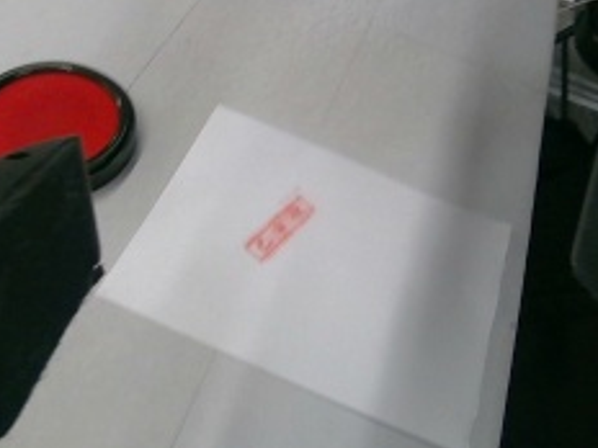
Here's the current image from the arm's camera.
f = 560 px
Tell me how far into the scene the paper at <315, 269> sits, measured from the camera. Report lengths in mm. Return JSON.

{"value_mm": 230}

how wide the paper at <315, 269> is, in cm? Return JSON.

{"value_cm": 14.6}

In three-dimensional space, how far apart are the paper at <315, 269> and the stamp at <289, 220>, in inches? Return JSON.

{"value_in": 1.0}

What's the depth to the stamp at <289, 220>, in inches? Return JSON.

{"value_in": 9.5}

